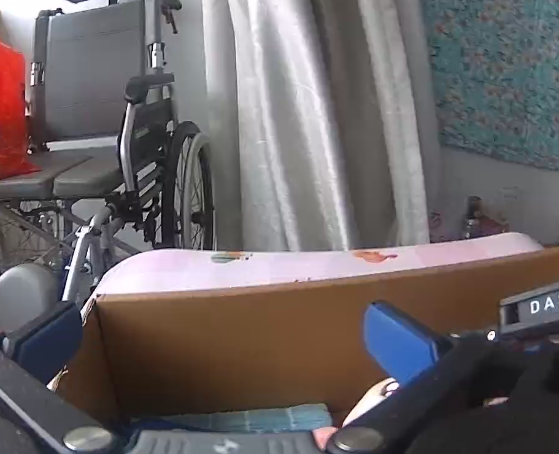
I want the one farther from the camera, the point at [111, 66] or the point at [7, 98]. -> The point at [111, 66].
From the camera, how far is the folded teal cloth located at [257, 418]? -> ~0.312 meters.
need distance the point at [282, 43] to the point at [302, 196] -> ~0.303 meters.
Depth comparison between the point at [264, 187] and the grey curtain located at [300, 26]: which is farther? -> The point at [264, 187].
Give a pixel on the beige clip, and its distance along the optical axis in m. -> I don't see a beige clip.
